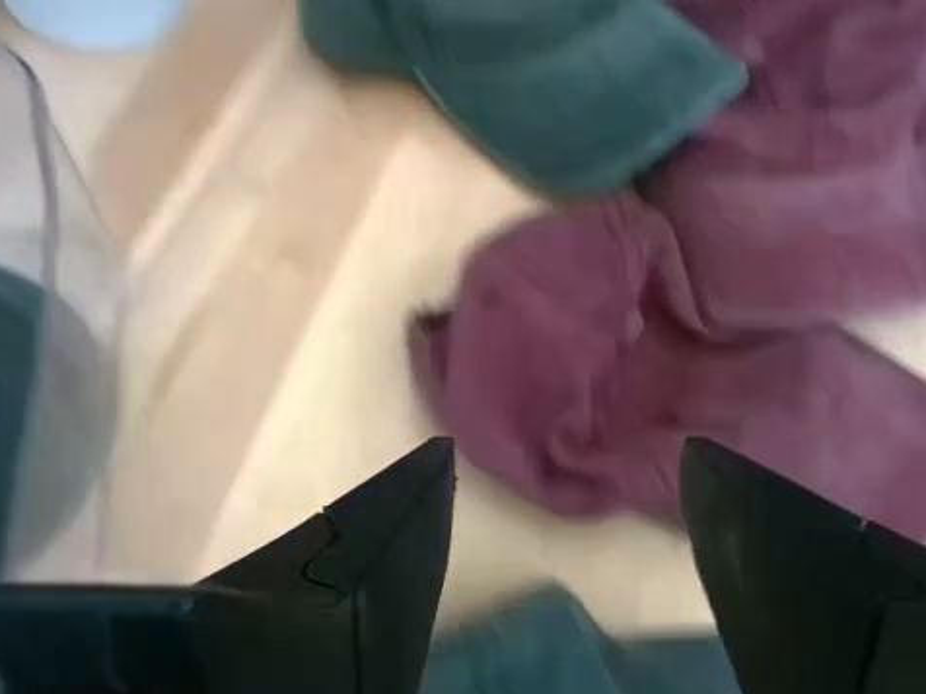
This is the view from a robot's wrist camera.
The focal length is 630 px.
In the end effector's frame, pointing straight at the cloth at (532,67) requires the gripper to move up.
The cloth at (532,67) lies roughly 28.8 centimeters from the fingertips.
